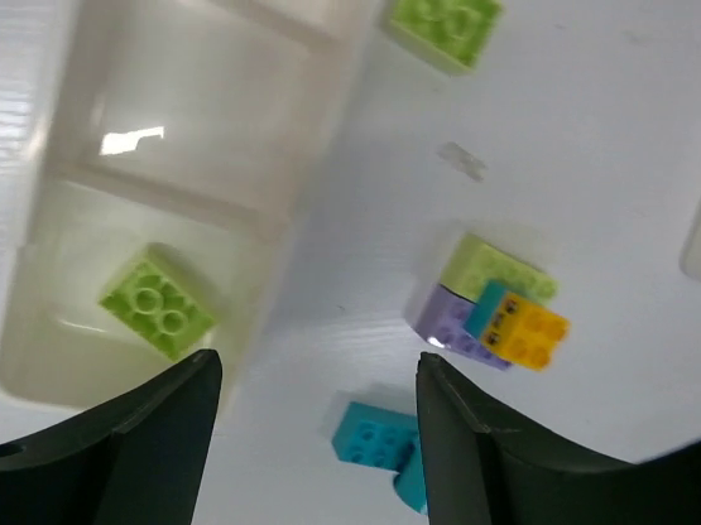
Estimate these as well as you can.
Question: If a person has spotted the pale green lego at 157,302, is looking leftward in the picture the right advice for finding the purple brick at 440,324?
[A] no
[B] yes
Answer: A

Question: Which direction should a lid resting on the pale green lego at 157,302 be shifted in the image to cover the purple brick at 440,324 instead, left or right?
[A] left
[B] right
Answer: B

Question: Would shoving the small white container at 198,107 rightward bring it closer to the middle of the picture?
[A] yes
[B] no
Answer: A

